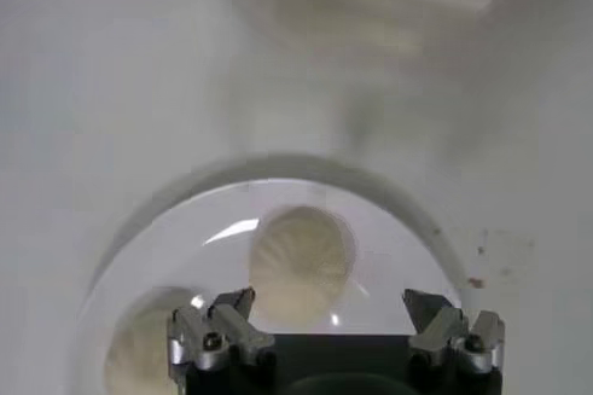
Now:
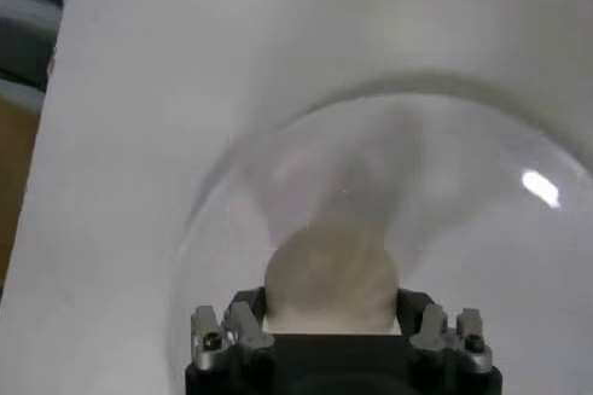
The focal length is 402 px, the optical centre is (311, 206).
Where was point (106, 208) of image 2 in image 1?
[9, 296]
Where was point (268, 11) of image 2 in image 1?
[144, 115]
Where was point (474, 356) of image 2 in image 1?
on the gripper
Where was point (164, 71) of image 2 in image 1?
[56, 172]
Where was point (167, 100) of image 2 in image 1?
[60, 197]
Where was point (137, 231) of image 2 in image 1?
[39, 314]
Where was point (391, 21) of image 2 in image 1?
[248, 116]
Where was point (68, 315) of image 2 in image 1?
out of view
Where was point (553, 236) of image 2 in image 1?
[394, 277]
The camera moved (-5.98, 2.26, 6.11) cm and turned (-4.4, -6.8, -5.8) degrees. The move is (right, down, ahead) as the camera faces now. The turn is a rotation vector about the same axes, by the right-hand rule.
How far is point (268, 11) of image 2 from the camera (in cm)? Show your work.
Same point in image 1: (144, 115)
Lens distortion: small
Corrected for the turn = (144, 115) rotated by (4.4, 6.8, 5.8) degrees = (206, 72)
Shift in x = 206 - 268 = -62 px
Pixels from centre = 206 - 311 = -105 px
Depth = (focal length * move right - pixels from centre * move ahead) / shift = (402 * (-5.98) - (-105) * 6.11) / (-62) = (-2403.96 - (-641.55)) / (-62) = -1762.41 / (-62) = 28.4 cm
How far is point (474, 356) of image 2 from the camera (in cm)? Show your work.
Same point in image 1: it moves with the camera, so can't triangulate
Depth ~ 14.8 cm
